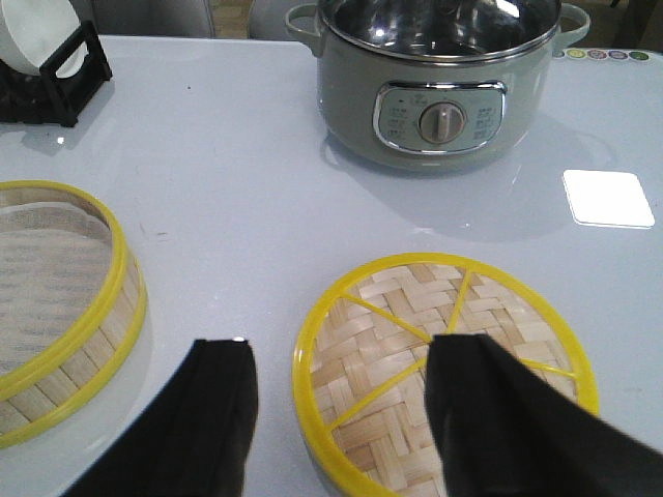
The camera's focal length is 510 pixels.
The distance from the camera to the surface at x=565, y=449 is 7.1 cm.
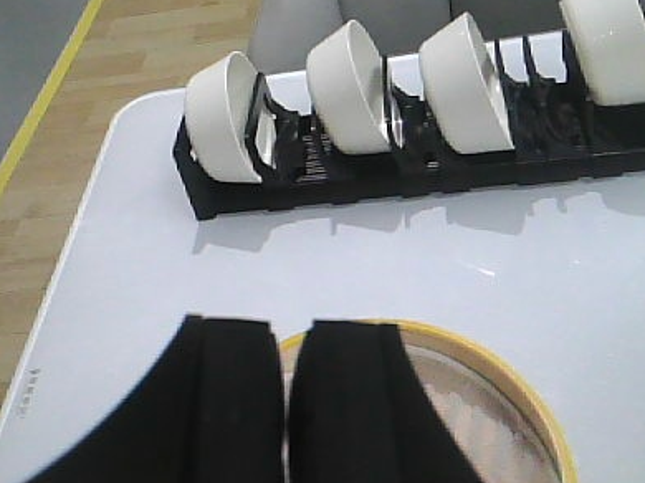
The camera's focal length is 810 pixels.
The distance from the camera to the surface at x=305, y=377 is 10.1 cm.
